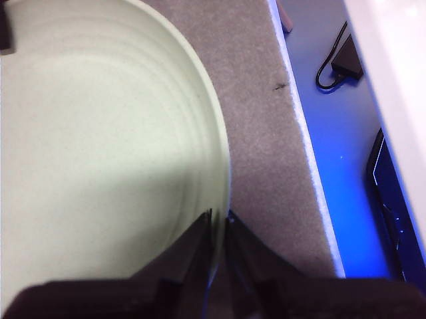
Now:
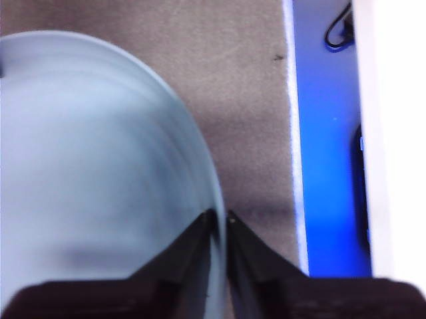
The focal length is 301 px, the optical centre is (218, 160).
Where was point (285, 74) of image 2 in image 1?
[291, 102]
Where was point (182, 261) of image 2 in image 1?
on the gripper
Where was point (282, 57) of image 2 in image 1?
[284, 85]
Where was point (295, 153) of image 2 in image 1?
[318, 185]
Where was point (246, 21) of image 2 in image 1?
[240, 57]
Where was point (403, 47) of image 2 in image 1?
[416, 53]
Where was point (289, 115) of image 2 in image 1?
[303, 144]
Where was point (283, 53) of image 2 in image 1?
[284, 81]
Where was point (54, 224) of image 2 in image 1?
hidden
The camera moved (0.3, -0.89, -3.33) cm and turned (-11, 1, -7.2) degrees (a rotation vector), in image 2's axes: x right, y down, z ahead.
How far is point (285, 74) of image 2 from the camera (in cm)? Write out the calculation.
Same point in image 1: (291, 102)
Lens distortion: small
Without the rotation = (291, 102) rotated by (11, -1, 7.2) degrees = (300, 50)
Disparity in y = 50 - 74 = -24 px
Pixels from centre = 50 - 160 = -110 px
Depth = (focal length * move down - pixels from centre * move ahead) / disparity = (301 * (-0.89) - (-110) * (-3.33)) / (-24) = (-267.89 - 366.3) / (-24) = -634.19 / (-24) = 26.4 cm
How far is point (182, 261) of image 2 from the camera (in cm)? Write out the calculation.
Same point in image 1: it moves with the camera, so can't triangulate
Depth ≈ 8.8 cm
